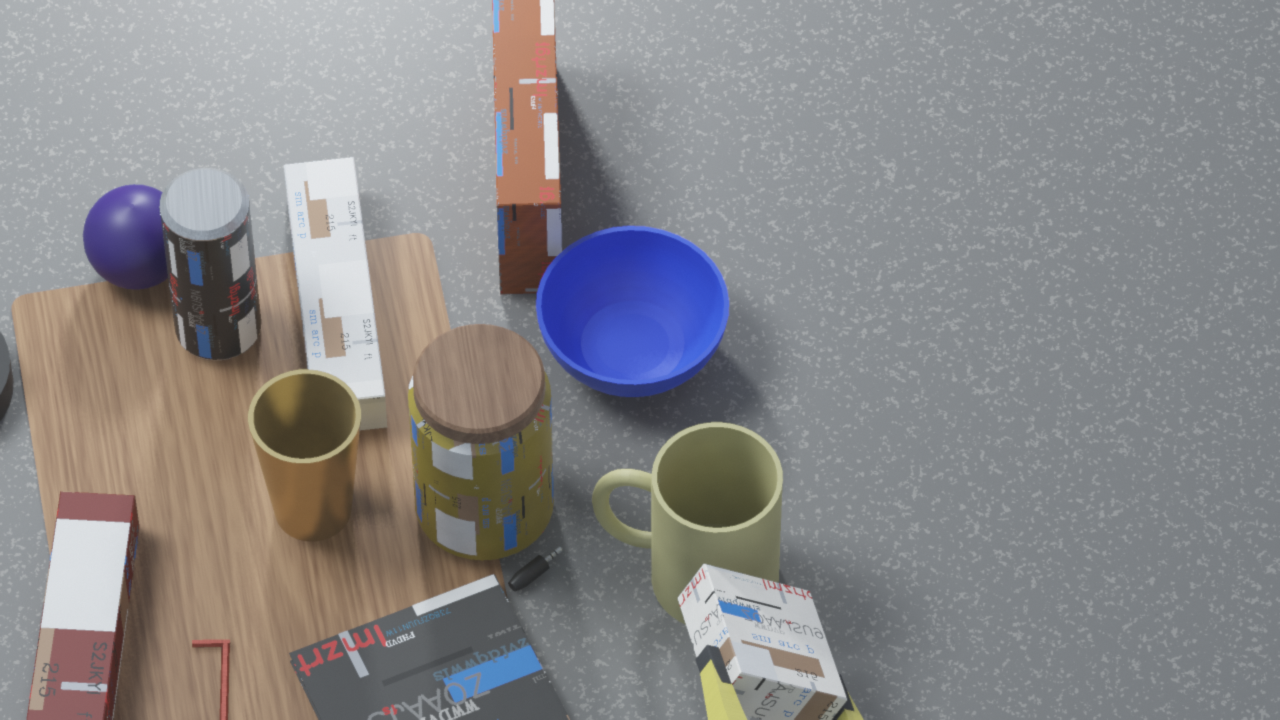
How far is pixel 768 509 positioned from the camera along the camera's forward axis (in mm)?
3131

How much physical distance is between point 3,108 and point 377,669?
486 mm

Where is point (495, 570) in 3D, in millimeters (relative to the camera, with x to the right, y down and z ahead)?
(-86, 125, 3235)

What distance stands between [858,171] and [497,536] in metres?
0.366

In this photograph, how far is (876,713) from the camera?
3.181m

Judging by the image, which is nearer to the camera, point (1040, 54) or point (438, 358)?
point (438, 358)

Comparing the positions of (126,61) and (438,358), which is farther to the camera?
(126,61)

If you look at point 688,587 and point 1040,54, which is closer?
point 688,587

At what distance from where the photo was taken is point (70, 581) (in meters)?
3.187

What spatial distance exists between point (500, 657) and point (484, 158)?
1.219 feet

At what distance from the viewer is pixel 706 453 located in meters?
3.186

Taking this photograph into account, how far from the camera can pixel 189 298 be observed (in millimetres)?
3265

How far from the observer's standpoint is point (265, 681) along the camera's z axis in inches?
125.64

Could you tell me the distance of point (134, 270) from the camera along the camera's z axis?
3.308 metres

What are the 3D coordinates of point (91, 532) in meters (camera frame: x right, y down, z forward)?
(-0.323, 0.102, 3.207)

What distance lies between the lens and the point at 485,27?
11.371 feet

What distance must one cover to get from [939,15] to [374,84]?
36.3 cm
